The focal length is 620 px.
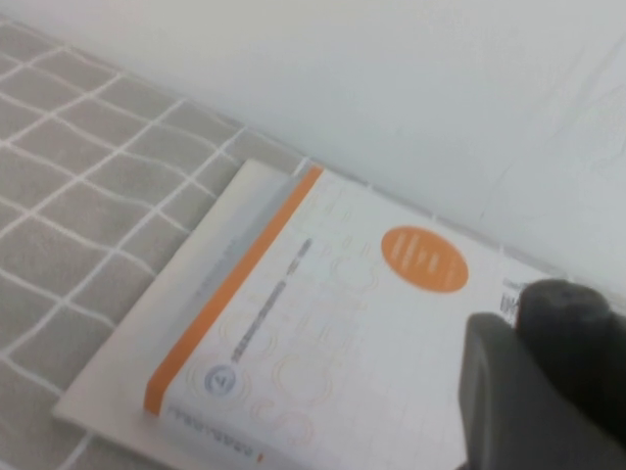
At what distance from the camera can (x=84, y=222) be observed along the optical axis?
32.2 cm

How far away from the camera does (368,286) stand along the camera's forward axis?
1.039ft

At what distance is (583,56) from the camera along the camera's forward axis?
13.76 inches

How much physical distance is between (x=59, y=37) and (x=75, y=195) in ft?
0.606

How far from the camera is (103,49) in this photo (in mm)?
452

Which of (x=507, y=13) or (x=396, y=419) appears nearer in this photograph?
(x=396, y=419)

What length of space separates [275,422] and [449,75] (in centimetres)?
23.9

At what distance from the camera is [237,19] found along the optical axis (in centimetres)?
40.4

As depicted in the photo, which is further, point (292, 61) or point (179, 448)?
point (292, 61)

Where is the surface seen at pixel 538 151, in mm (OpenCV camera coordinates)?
(140, -52, 387)

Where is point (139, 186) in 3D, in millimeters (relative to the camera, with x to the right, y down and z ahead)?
(-100, -28, 357)

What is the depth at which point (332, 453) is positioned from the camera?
239 mm

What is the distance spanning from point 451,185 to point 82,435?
0.280m

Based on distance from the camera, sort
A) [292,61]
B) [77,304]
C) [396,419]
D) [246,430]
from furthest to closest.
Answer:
1. [292,61]
2. [77,304]
3. [396,419]
4. [246,430]

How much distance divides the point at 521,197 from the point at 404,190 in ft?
0.251

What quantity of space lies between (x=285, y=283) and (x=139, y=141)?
6.06 inches

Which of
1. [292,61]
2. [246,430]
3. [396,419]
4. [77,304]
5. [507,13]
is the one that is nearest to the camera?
[246,430]

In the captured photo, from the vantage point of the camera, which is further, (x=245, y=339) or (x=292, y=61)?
(x=292, y=61)

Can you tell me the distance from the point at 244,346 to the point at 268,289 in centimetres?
3.8

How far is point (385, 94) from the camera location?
39.9cm

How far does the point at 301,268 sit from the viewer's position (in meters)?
0.314

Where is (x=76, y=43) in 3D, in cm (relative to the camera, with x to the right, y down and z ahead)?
(-17.4, -14.1, 45.7)

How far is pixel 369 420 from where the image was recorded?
25.5 centimetres
